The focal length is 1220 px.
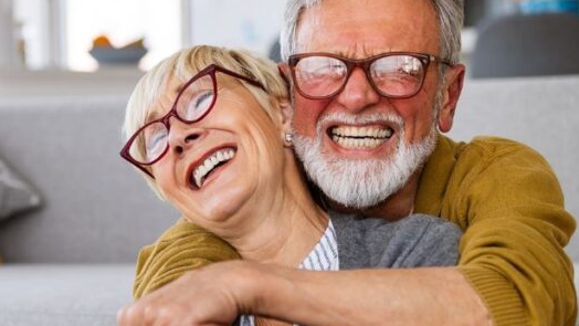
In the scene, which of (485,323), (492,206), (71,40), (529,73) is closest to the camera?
(485,323)

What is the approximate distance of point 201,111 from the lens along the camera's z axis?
4.72ft

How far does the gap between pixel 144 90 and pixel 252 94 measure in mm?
130

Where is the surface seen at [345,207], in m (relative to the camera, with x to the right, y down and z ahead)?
(0.07, 0.06, 1.57)

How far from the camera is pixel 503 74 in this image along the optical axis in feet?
11.9

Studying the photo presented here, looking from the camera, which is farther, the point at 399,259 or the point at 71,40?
the point at 71,40

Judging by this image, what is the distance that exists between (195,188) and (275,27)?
607cm

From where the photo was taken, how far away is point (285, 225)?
1.49 meters

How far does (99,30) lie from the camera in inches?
317

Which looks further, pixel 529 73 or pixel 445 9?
pixel 529 73

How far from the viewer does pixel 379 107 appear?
1.53 metres

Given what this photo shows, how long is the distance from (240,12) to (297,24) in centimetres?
602

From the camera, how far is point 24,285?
2354 mm

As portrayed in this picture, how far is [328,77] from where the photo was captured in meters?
1.53

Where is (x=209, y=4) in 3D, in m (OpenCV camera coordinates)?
(-0.49, -0.97, 7.59)

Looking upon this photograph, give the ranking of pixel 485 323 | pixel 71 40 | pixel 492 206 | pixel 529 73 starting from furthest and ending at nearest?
pixel 71 40 > pixel 529 73 > pixel 492 206 > pixel 485 323

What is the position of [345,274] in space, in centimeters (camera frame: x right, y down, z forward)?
(5, 11, 120)

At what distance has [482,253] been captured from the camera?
125 cm

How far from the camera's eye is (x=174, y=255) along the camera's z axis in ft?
4.73

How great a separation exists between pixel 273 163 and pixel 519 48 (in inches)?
89.9

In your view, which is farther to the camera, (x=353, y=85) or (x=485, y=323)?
(x=353, y=85)

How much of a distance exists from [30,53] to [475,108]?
5.15 meters

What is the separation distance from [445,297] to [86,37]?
718 cm
